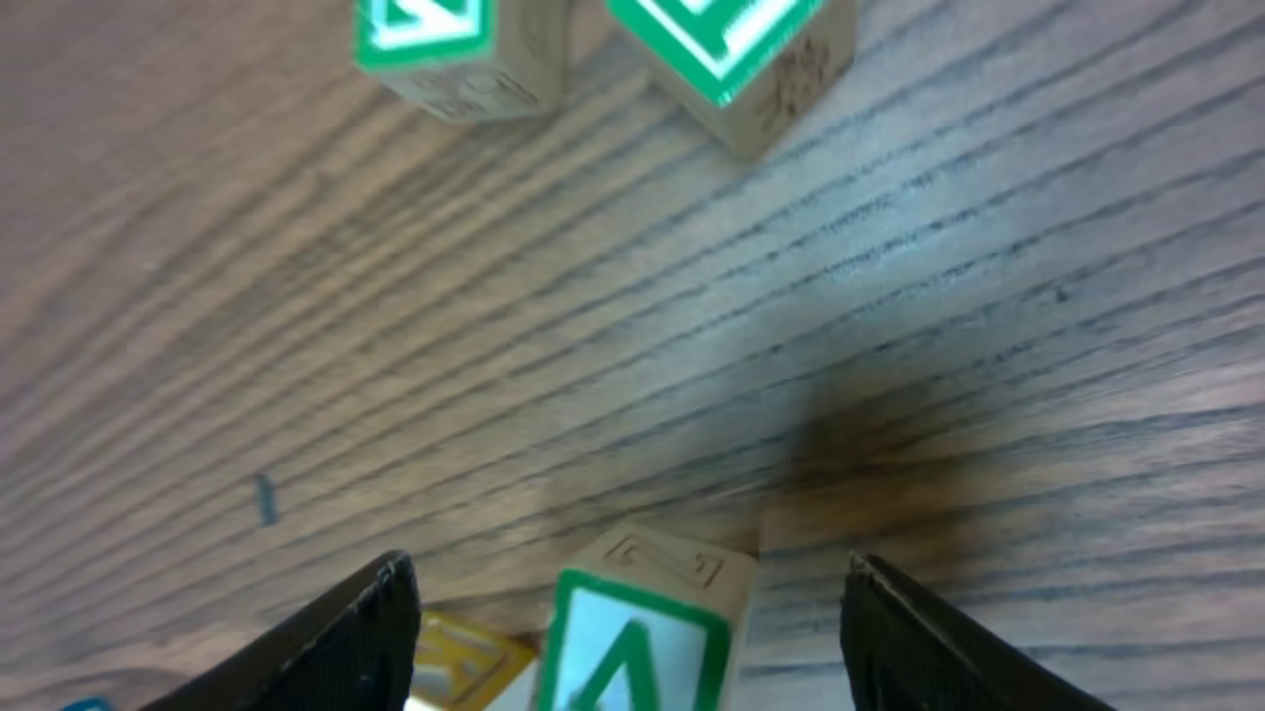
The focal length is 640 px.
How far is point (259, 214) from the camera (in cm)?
16.9
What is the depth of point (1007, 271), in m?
0.11
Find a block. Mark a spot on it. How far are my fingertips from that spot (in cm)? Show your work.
Where the fingertips would meet: at (625, 588), depth: about 9.5 cm
Block: at (653, 599), depth: about 10.1 cm
Ahead = object depth - fingertip depth = 10.1 - 9.5 = 0.6 cm
Right of the fingertips: about 0.4 cm
Down from the fingertips: about 0.4 cm
Total distance = sqrt(ahead^2 + right^2 + down^2) = sqrt(0.6^2 + 0.4^2 + 0.4^2) = 0.8 cm
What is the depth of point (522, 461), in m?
0.14
